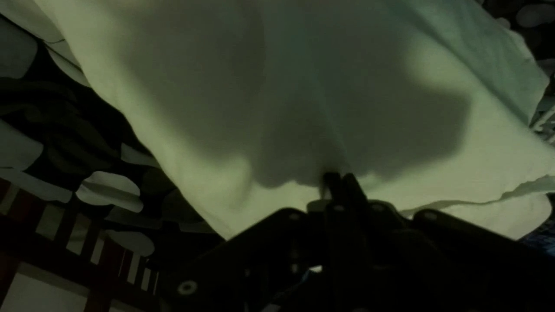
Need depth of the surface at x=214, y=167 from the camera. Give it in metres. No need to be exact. 0.17 m
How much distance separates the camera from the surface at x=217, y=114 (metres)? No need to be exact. 0.16 m
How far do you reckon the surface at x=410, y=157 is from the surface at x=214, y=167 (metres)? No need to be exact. 0.11 m
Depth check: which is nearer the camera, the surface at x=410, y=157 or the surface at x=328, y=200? the surface at x=328, y=200
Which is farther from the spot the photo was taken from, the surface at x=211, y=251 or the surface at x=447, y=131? the surface at x=447, y=131
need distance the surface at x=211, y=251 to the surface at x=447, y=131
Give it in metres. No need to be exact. 0.13 m
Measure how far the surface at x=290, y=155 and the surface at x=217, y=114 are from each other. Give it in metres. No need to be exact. 0.04 m
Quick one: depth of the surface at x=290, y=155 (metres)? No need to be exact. 0.17 m
